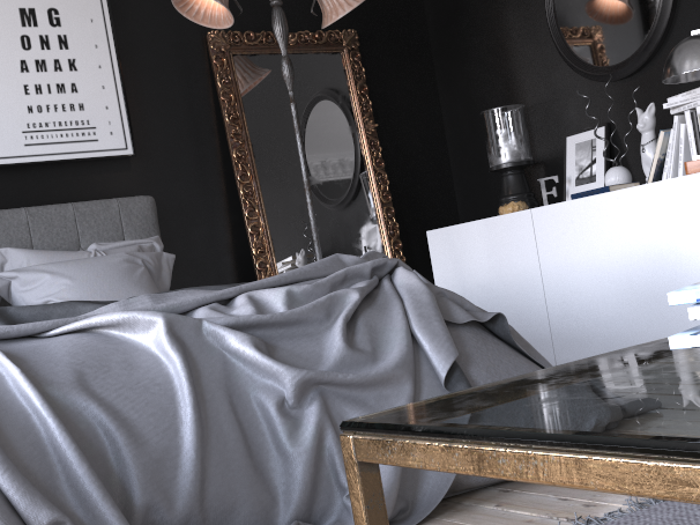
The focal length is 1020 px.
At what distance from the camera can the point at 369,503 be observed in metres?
0.91

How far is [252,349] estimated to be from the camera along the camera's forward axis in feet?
9.18

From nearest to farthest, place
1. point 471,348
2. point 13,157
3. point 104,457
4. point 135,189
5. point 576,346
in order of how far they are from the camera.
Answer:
point 104,457, point 471,348, point 576,346, point 13,157, point 135,189

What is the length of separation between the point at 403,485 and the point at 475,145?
387cm

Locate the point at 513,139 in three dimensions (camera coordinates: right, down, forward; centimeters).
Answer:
(93, -70, 578)

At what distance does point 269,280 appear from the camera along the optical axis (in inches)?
129

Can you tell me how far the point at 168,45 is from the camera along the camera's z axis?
18.9 ft

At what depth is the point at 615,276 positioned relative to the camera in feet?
15.2

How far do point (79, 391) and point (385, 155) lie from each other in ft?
13.3

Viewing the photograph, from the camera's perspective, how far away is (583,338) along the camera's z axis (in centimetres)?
488

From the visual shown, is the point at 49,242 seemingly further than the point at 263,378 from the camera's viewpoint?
Yes

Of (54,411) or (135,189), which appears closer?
(54,411)

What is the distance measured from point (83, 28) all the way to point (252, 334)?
3.12 metres

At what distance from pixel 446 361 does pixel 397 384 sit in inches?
6.7

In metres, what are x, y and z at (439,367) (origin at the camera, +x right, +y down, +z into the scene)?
(0.26, 0.30, 2.97)

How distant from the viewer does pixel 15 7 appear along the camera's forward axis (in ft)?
17.5

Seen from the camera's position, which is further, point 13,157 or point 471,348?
point 13,157

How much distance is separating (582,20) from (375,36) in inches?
58.7

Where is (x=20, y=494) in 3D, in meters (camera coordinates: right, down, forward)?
(-0.72, 0.51, 2.28)

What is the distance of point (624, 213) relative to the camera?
455 centimetres

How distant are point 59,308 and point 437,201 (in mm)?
3758

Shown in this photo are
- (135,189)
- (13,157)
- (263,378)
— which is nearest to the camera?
(263,378)

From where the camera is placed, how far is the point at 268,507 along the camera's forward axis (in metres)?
2.68
